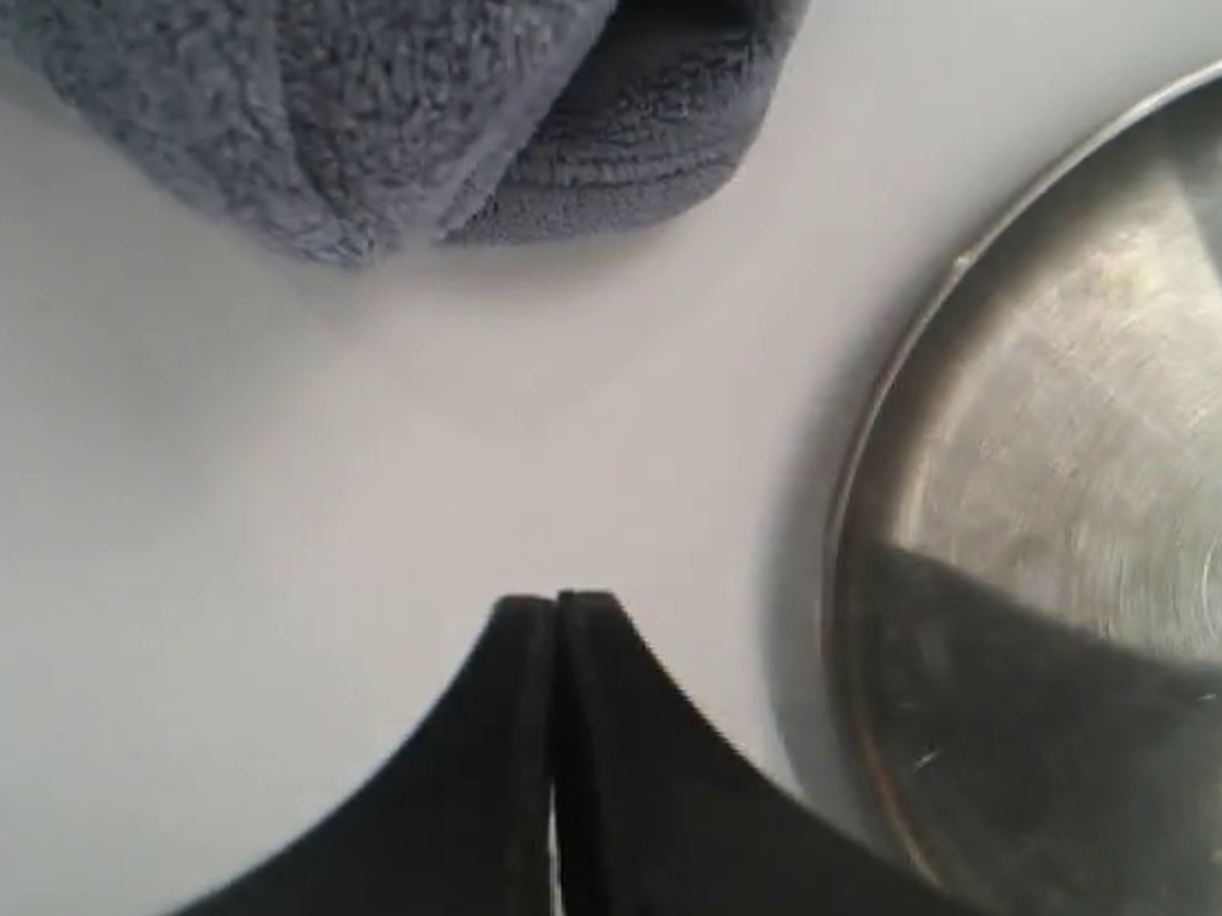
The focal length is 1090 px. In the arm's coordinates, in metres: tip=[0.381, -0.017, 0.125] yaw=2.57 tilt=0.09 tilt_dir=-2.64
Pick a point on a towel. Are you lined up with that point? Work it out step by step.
Towel: at (355, 100)
Where the gripper would land: (524, 383)
Offset right in the image ~ -0.026 m
Offset up in the image ~ 0.066 m
Image right, in the arm's axes = (cos(yaw), sin(yaw)) = (cos(2.57), sin(2.57)) = (-0.841, 0.541)
Image up, in the arm's axes = (-sin(yaw), cos(yaw)) = (-0.541, -0.841)
Move = offset right * image right + offset up * image up = -0.026 * (-0.841, 0.541) + 0.066 * (-0.541, -0.841) = (-0.014, -0.070) m
Target = tip + move = (0.381, -0.017) + (-0.014, -0.070) = (0.367, -0.087) m
Length of the move = sqrt((-0.014)**2 + (-0.070)**2) = 0.071 m
Lined up (within 0.02 m)? 0.071 >= 0.02, so no
